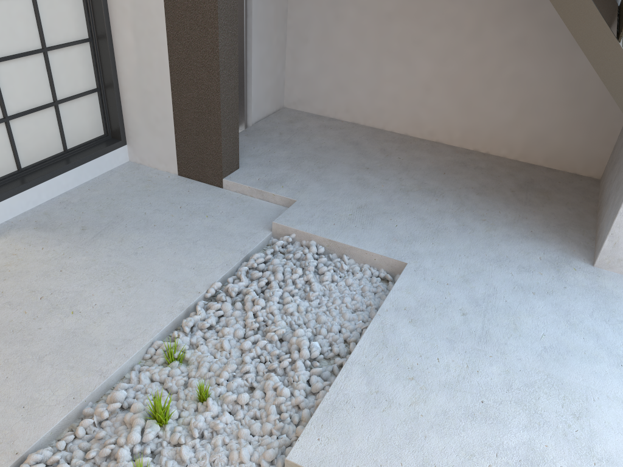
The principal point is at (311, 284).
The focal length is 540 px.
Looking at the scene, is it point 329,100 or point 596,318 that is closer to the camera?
point 596,318

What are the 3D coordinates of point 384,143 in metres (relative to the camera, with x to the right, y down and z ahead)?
(0.50, -0.95, 3.63)

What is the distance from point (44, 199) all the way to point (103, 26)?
95cm

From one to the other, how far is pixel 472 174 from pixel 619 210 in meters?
1.07

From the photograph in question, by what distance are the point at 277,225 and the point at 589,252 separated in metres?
1.55

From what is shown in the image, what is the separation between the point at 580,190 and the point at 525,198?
430mm

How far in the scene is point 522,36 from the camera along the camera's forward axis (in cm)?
318

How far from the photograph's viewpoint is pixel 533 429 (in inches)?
67.6

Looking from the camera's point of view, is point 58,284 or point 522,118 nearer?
point 58,284

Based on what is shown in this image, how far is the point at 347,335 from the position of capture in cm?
213

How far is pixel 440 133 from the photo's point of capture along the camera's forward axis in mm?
3690

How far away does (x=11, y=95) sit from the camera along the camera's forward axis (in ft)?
8.39

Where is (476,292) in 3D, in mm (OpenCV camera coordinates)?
(707, 34, 2306)

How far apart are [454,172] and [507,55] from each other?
769mm

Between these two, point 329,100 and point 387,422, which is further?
point 329,100

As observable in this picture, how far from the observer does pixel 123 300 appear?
2189 mm

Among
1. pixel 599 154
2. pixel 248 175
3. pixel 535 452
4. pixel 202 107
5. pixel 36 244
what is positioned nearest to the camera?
pixel 535 452

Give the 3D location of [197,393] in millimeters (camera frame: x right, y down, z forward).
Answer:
(-393, 375, 1851)

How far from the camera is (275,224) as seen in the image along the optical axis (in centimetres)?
267

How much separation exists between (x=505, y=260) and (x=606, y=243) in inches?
17.8

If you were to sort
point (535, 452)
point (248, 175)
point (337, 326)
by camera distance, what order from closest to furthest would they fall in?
point (535, 452) < point (337, 326) < point (248, 175)

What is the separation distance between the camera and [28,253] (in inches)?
94.7

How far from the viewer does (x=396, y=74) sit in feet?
11.9
